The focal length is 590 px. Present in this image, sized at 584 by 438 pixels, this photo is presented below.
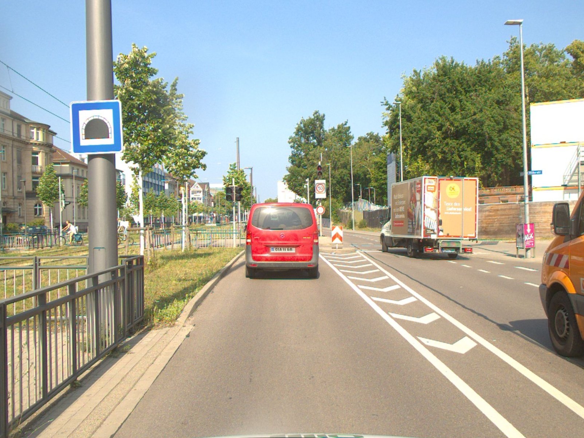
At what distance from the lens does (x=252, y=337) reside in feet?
24.7

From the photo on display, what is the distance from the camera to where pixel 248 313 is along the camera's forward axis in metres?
9.37

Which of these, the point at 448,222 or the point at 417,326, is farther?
the point at 448,222

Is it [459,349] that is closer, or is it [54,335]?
[54,335]

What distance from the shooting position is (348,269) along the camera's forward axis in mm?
17455

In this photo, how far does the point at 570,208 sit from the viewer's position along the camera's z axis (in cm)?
612

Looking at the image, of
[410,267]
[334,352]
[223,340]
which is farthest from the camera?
[410,267]

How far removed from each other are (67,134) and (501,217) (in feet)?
105

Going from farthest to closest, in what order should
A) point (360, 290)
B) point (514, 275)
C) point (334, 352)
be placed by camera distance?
point (514, 275) → point (360, 290) → point (334, 352)

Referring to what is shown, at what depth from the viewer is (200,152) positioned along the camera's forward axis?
2551 centimetres

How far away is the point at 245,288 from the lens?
501 inches

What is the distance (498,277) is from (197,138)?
1508 centimetres

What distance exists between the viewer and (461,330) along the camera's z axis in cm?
800

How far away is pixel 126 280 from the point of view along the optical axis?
708 centimetres

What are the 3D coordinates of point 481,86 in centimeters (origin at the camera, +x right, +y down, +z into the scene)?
(1826, -1216, 5697)

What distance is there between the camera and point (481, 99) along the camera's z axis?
5529 cm

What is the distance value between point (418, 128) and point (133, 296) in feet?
165

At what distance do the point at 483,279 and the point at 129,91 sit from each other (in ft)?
34.7

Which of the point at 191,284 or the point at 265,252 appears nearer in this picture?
the point at 191,284

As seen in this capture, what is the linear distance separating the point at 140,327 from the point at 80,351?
2025mm

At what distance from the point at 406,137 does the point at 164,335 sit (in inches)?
2113

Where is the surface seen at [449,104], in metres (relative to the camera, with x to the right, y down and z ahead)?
(14.87, -10.29, 55.73)

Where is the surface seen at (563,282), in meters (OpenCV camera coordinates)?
(3.02, 0.67, 6.61)
